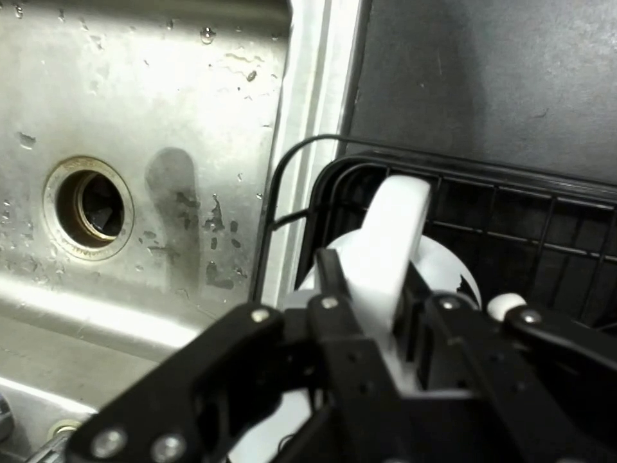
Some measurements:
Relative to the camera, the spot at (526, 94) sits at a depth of 0.276 m.
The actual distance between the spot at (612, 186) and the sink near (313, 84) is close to 0.180 m.
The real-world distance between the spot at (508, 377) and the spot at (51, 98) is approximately 0.521 m.
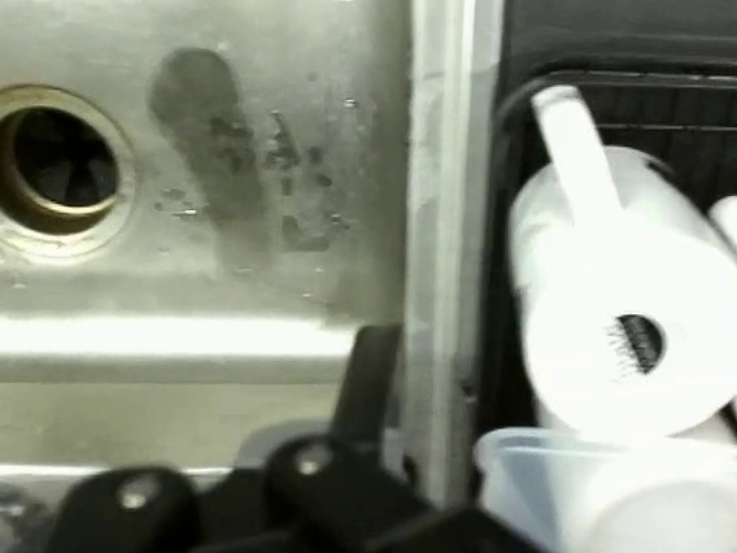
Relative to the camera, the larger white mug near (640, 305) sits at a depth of 0.322 m.
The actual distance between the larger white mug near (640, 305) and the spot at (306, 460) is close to 0.232 m.
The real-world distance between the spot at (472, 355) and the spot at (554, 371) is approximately 0.172 m.
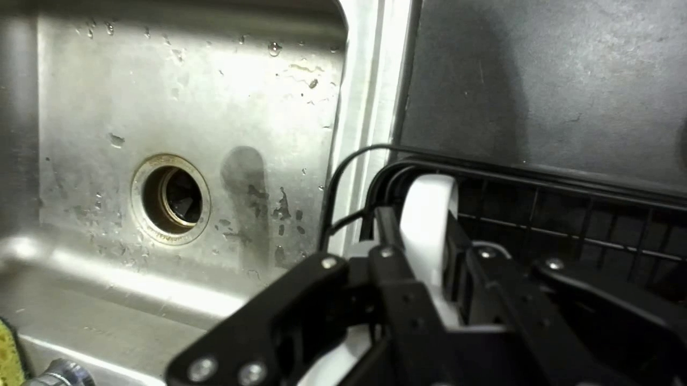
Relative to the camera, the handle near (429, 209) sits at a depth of 0.156 m.
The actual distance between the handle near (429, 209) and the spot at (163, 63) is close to 0.413 m.
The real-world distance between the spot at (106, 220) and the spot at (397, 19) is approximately 0.455 m.
